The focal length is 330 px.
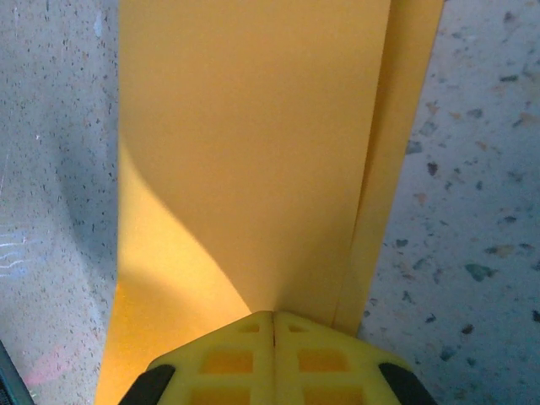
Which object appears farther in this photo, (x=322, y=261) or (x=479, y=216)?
(x=322, y=261)

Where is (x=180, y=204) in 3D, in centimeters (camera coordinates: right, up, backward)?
(-3.1, 0.0, -11.2)

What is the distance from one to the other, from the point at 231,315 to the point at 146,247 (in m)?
0.048

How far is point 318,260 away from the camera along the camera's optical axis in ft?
0.269

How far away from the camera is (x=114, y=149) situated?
0.480ft

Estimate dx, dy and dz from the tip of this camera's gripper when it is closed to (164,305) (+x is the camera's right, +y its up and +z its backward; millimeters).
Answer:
(-42, -3, -33)

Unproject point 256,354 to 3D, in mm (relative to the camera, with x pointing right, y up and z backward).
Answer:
(-3, -31, -68)

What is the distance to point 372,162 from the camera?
72 mm

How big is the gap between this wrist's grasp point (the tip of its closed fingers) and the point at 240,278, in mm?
18

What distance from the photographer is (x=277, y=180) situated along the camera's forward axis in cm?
8.6

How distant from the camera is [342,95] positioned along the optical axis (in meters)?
0.073

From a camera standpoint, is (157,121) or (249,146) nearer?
(249,146)

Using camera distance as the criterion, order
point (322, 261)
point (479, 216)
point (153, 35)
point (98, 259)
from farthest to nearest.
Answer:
point (98, 259), point (153, 35), point (322, 261), point (479, 216)

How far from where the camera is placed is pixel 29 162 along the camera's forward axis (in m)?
0.225

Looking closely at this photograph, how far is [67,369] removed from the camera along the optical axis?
0.216 metres

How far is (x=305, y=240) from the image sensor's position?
8.3cm

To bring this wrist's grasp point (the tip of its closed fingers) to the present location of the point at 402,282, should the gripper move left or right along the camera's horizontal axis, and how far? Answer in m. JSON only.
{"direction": "right", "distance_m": 0.027}

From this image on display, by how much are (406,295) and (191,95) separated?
0.082 metres

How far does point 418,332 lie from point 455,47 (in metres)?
0.057

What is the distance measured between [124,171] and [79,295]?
103 mm

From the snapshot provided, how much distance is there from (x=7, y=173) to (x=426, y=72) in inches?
12.39

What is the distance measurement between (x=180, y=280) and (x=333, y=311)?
5.9cm

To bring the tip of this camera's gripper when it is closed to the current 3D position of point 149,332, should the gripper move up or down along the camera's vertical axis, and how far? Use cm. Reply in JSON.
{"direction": "down", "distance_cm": 1.8}

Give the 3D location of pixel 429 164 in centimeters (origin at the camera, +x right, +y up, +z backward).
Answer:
(3.1, 0.8, -6.5)

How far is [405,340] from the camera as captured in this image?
7.1 centimetres

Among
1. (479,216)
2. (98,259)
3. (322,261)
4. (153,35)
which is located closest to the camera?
(479,216)

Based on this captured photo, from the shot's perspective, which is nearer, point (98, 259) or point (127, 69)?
point (127, 69)
